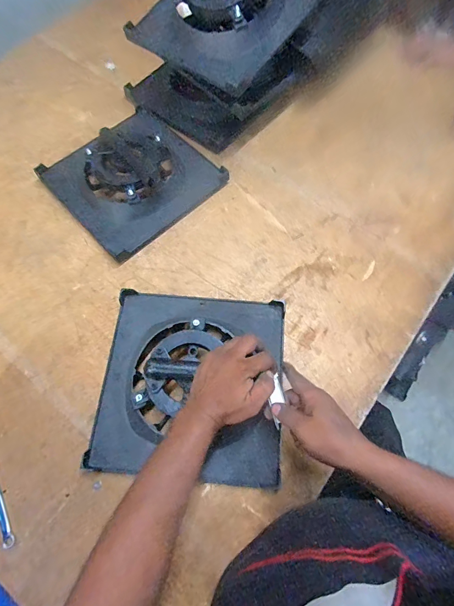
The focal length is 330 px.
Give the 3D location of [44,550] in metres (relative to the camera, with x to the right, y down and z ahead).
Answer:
(-0.266, 0.360, 0.487)

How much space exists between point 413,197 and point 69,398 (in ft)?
2.501

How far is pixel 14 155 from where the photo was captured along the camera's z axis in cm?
74.1

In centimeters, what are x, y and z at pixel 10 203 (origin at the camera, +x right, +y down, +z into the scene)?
(-45.1, -20.8, 69.8)

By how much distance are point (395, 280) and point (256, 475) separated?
1.414 ft

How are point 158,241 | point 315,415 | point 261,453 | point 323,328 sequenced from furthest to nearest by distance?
1. point 158,241
2. point 323,328
3. point 261,453
4. point 315,415

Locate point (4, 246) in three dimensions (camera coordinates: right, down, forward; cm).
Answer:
(-43.5, -11.0, 65.5)

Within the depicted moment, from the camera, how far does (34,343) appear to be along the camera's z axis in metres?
0.579

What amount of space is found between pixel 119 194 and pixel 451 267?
2.193ft

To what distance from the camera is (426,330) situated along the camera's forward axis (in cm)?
126.4

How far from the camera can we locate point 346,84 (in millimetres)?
816

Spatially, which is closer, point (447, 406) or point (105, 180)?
point (105, 180)

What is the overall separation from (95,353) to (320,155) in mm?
627

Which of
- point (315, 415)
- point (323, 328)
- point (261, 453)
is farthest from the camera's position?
point (323, 328)

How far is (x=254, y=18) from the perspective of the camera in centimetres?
60.5

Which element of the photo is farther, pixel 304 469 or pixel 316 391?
pixel 304 469

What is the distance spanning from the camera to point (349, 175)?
716 mm

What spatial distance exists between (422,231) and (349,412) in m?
0.393

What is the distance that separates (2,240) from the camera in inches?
26.04

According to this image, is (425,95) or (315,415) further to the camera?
(425,95)

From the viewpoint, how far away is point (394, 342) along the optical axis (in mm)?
590

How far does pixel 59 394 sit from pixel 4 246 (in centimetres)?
32.0

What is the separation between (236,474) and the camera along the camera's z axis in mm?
504
